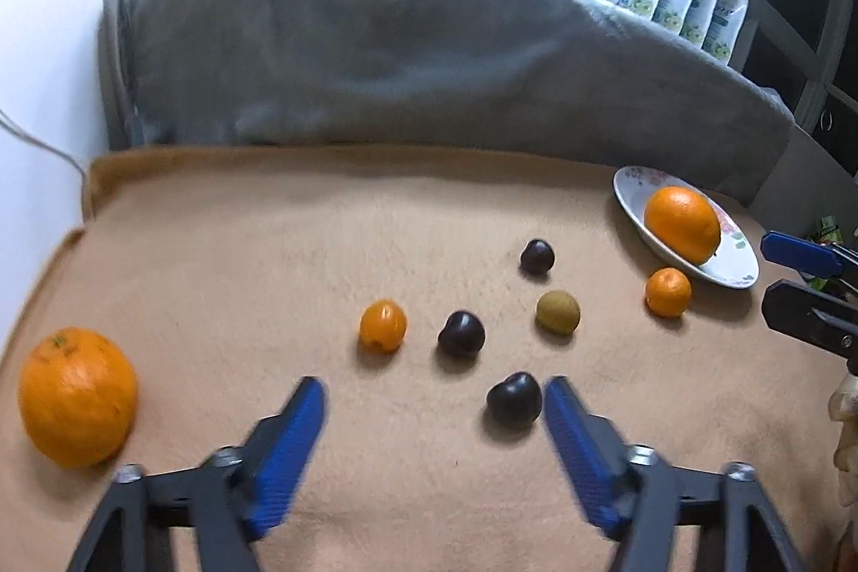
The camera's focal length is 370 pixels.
Relative to the small orange fruit at x=668, y=293, is steering to the right a move toward or away from it? -> Toward.
The arm must reach the dark round fruit at x=464, y=334, starting from the small orange fruit at x=668, y=293; which direction across the image is that, right or left? -> Left.
